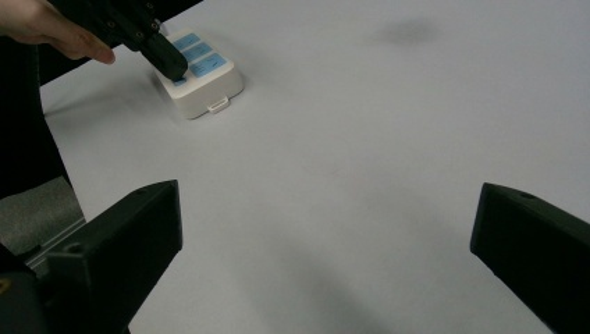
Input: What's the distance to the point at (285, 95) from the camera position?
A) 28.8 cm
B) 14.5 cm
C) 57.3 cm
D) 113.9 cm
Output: A
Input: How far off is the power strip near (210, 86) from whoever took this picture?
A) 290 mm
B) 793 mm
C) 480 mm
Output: A
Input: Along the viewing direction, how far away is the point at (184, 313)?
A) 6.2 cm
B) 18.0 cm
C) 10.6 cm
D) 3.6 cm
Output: B
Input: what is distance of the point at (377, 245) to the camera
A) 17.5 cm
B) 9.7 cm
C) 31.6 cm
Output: A
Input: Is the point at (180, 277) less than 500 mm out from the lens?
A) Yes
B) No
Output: A
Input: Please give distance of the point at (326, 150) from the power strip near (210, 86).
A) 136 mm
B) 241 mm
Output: A
